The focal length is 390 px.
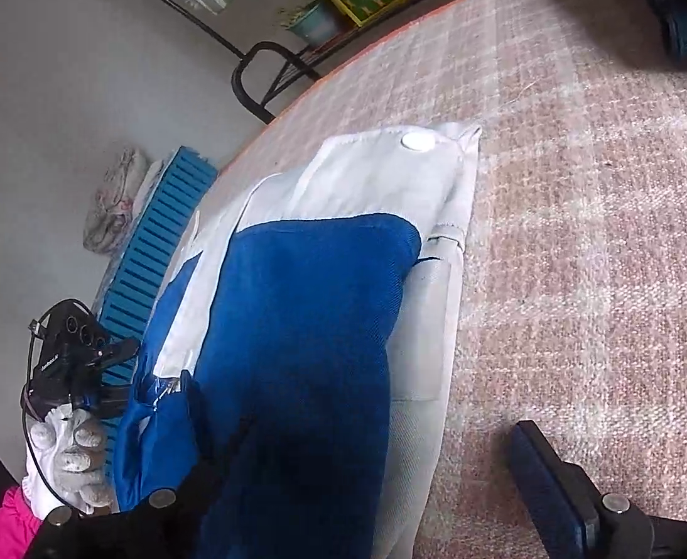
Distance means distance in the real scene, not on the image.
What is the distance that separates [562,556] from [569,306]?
0.080 meters

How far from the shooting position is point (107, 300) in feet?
5.347

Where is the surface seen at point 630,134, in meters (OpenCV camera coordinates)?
(0.112, -0.063, 0.117)

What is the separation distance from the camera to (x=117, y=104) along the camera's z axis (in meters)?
1.775

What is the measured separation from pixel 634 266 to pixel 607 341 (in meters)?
0.027

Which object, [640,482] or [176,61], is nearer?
[640,482]

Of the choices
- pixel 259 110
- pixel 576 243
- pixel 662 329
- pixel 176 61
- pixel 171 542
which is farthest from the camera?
pixel 176 61

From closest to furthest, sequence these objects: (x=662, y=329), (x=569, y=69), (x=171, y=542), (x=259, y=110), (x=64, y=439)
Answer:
(x=171, y=542) → (x=662, y=329) → (x=569, y=69) → (x=64, y=439) → (x=259, y=110)

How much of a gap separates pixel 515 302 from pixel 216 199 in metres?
0.528

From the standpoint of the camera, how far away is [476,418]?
0.384 ft

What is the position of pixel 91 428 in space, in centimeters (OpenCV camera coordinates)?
(-26.0, 14.0, 31.1)

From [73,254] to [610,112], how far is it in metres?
2.959

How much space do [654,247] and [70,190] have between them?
119.72 inches

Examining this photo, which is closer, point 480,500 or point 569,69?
point 480,500

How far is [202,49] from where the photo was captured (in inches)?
55.71

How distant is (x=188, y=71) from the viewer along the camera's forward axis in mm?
1546

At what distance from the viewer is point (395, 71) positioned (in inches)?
11.86

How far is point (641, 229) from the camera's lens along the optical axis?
10.1 cm

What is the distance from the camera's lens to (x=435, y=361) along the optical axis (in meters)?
0.131

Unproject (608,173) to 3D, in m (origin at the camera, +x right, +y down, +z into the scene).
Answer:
(0.098, -0.043, 0.119)

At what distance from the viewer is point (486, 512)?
0.098 m

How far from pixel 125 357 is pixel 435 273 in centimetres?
27.0

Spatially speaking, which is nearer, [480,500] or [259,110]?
[480,500]
